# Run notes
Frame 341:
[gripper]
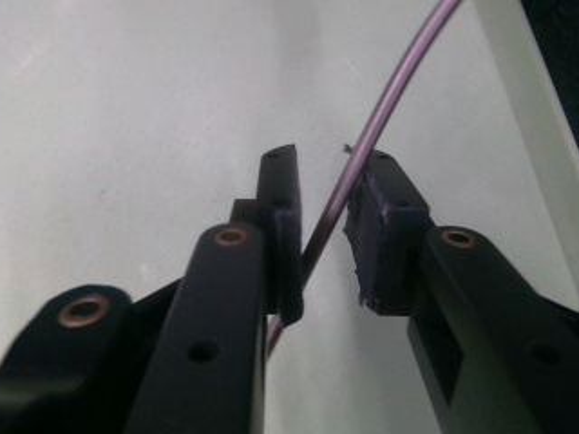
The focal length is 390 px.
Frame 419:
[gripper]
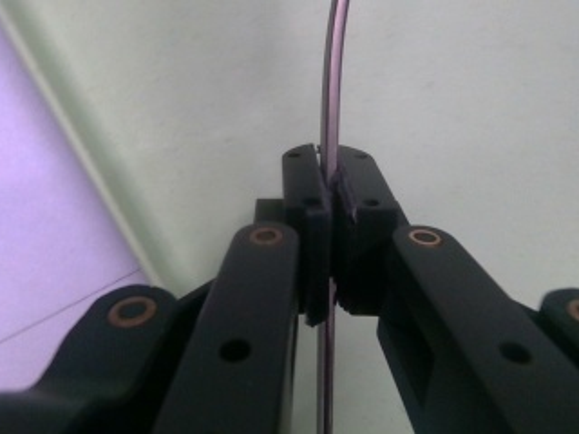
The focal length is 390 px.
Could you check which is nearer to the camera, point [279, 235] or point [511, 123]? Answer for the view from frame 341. point [279, 235]
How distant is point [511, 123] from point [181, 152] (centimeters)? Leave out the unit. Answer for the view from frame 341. 13.0
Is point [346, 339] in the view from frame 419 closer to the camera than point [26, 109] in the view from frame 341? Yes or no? yes
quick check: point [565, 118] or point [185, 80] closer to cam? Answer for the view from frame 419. point [185, 80]
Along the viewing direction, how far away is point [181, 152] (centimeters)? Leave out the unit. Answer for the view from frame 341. 16.5
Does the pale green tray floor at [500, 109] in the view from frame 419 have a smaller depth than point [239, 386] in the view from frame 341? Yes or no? no
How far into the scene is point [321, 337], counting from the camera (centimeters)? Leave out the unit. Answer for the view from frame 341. 14.3
